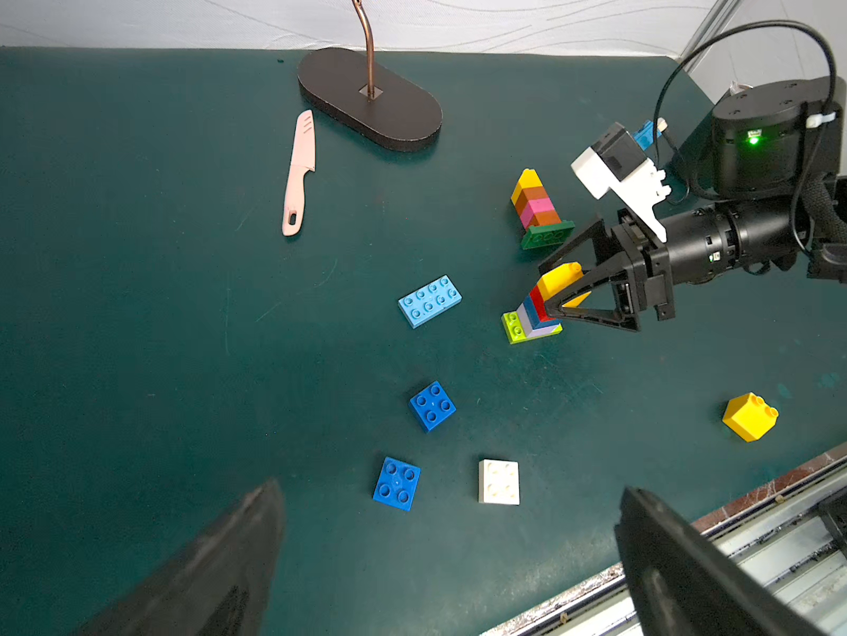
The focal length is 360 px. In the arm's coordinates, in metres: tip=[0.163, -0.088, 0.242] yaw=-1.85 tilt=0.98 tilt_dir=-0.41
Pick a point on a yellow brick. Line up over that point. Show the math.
Yellow brick: pixel (751, 418)
Spot straight below the gripper: (398, 513)
Gap right in the image ~ 0.363 m
Gap up in the image ~ 0.081 m
Image right, in the arm's axes = (cos(yaw), sin(yaw)) = (cos(-1.85), sin(-1.85)) = (-0.276, -0.961)
Image up, in the arm's axes = (-sin(yaw), cos(yaw)) = (0.961, -0.276)
Move = gap right * image right + gap up * image up = 0.363 * (-0.276, -0.961) + 0.081 * (0.961, -0.276) = (-0.022, -0.371) m
Target = tip + move = (0.163, -0.088) + (-0.022, -0.371) = (0.141, -0.459) m
Distance to move = sqrt((-0.022)**2 + (-0.371)**2) = 0.372 m
Lined up before moving (within 0.02 m)? 0.372 >= 0.02, so no
